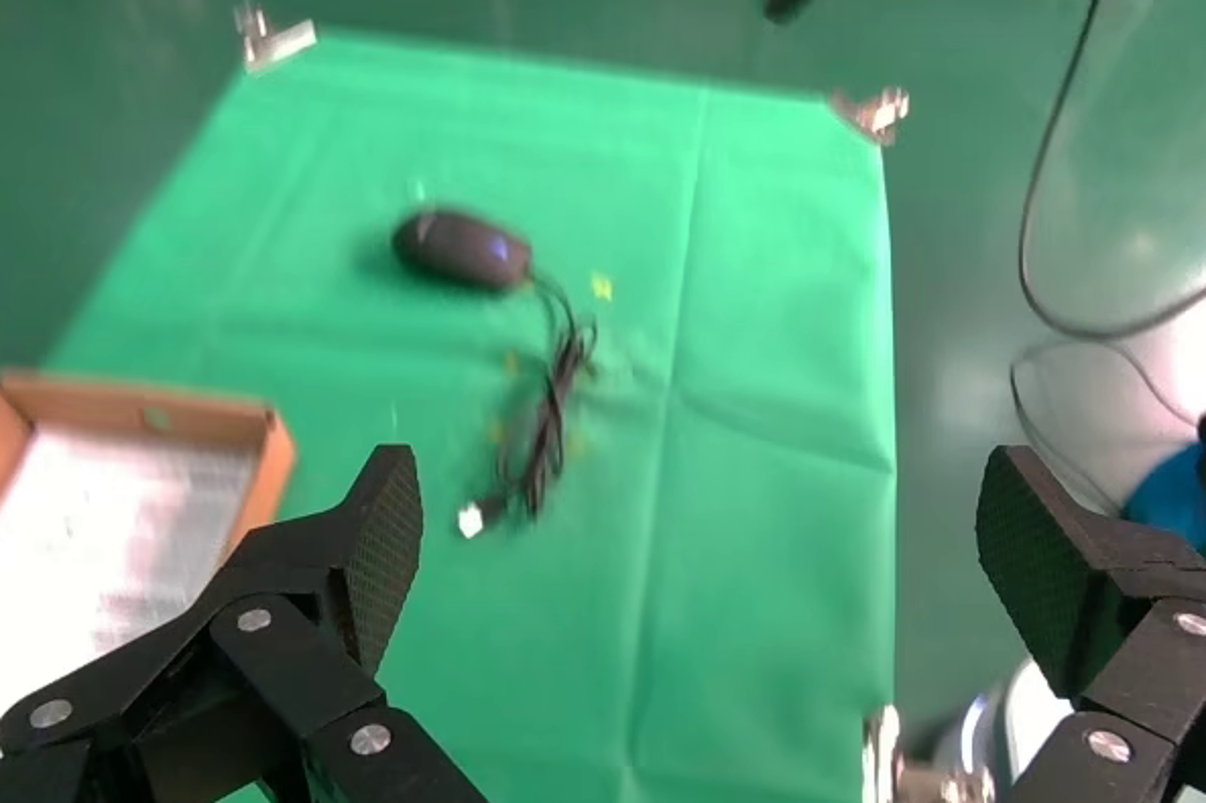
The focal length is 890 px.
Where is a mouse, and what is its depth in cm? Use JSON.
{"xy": [460, 249], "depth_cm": 60.0}
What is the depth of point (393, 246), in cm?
61.8
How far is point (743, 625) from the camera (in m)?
0.50
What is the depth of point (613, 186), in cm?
69.6
